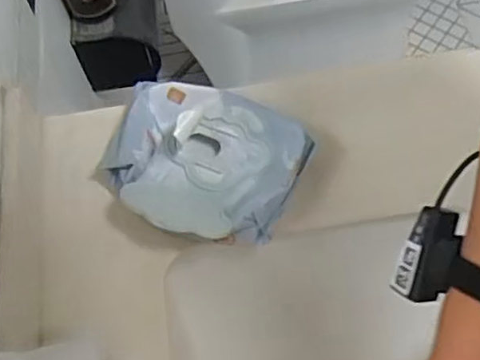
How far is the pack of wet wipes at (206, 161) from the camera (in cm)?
59.5
